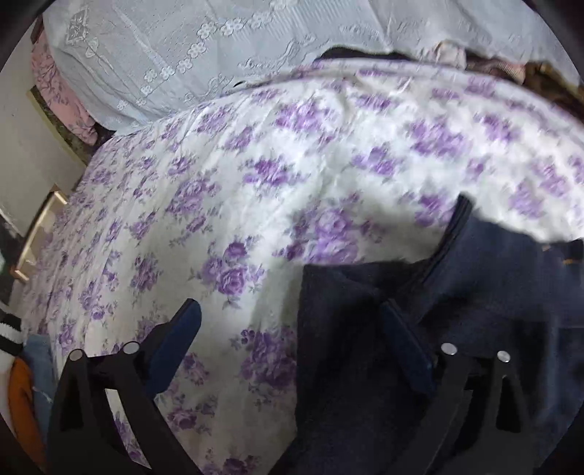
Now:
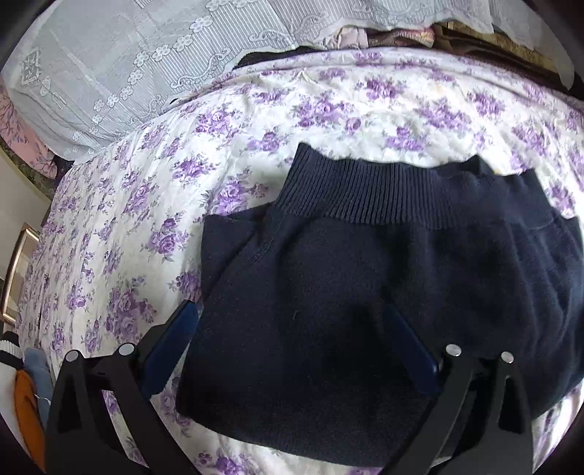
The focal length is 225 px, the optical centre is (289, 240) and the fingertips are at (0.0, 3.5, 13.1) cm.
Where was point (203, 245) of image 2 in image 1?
[304, 311]
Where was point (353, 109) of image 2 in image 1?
[472, 145]
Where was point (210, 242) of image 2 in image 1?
[317, 312]
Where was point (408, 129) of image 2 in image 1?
[526, 188]
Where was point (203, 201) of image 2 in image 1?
[288, 226]
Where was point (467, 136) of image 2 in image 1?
[569, 209]
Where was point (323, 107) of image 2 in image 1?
[440, 133]
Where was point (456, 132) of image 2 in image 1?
[562, 202]
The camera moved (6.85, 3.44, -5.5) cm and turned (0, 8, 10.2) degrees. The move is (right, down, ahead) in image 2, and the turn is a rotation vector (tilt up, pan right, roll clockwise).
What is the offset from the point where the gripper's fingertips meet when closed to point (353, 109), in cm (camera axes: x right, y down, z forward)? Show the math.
Match in image 1: (472, 145)
Lens distortion: too large to triangulate
Depth ≈ 23.7 cm
Right of the camera ≈ 8.0 cm
Down from the camera ≈ -16.2 cm
Offset = (right, down, depth) − fingertips = (8.0, -16.2, 23.7) − (0.0, 3.5, 13.1) = (8.0, -19.7, 10.6) cm
If I closed now, would that point be between the fingertips? no
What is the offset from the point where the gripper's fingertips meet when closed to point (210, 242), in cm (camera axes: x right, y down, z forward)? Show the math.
Match in image 1: (317, 312)
Lens distortion: small
Without the rotation = (317, 312) rotated by (0, -8, -10.2) degrees = (298, 308)
Disparity in x = 298 − 210 = 88 px
Pixels from centre = 298 − 289 = 9 px
Depth = (focal length × move right − pixels from centre × move ahead) ÷ disparity = (225 × 6.85 − 9 × (-5.5)) ÷ 88 = (1541.25 − (-49.5)) ÷ 88 = 1590.75 ÷ 88 = 18.1 cm
Right of the camera ≈ -6.7 cm
Down from the camera ≈ 0.2 cm
Offset = (right, down, depth) − fingertips = (-6.7, 0.2, 18.1) − (0.0, 3.5, 13.1) = (-6.7, -3.3, 5.0) cm
If I closed now, would that point be between the fingertips? no
